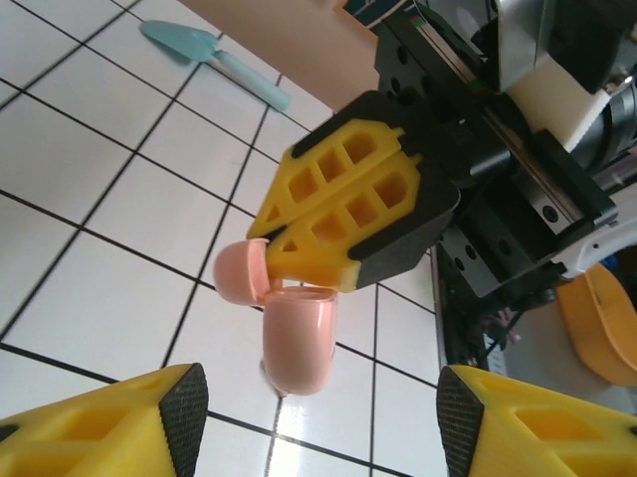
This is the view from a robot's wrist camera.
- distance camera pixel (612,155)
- 0.157 metres
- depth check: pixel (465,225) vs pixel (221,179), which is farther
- pixel (221,179)
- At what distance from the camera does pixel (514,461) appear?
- 0.059 metres
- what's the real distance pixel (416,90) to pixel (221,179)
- 0.312 metres
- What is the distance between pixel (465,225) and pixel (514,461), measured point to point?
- 0.113 metres
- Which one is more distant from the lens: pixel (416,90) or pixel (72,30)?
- pixel (72,30)
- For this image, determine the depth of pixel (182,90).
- 0.453 metres
